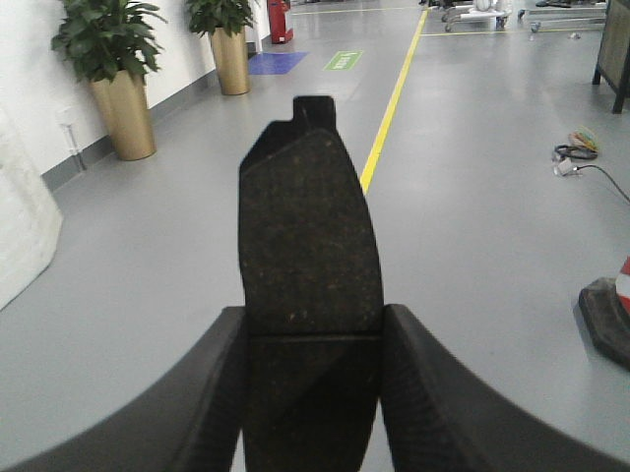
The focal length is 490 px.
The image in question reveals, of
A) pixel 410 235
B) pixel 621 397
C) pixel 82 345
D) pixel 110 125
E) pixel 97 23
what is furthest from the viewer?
pixel 110 125

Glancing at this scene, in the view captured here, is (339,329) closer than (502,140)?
Yes

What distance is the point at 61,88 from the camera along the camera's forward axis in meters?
2.723

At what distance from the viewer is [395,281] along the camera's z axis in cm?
179.2

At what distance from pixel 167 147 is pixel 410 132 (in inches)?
61.28

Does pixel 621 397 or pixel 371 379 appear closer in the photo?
pixel 371 379

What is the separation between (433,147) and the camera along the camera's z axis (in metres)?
2.823

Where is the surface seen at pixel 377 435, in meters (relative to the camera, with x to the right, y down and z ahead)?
(0.161, 0.546, 1.238)

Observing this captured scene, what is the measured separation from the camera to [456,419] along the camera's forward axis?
0.075 m

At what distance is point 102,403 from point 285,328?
1476mm

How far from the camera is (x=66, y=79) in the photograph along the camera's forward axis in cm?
275.0

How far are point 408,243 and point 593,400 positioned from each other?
2.884ft

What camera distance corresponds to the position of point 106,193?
8.619 ft

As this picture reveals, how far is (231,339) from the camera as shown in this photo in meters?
0.111

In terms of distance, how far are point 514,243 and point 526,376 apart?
692 mm

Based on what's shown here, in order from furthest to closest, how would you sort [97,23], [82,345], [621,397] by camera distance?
[97,23] → [82,345] → [621,397]

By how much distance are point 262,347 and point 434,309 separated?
1.591m

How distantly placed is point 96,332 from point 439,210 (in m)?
1.478

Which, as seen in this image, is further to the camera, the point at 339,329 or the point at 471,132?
the point at 471,132

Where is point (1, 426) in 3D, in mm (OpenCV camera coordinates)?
(-874, 578, 1365)

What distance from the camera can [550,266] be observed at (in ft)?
5.902

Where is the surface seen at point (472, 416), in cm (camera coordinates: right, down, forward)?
(2.5, 3.1, 7.6)

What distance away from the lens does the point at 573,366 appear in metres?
1.398
